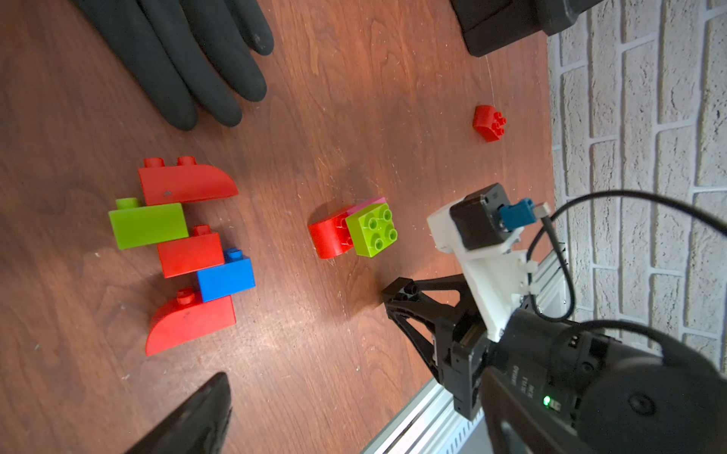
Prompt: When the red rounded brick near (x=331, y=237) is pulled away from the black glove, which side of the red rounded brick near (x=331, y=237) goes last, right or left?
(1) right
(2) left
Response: 2

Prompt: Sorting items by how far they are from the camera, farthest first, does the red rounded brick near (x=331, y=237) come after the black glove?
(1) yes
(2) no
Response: 2

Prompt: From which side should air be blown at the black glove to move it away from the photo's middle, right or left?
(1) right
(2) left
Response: 1

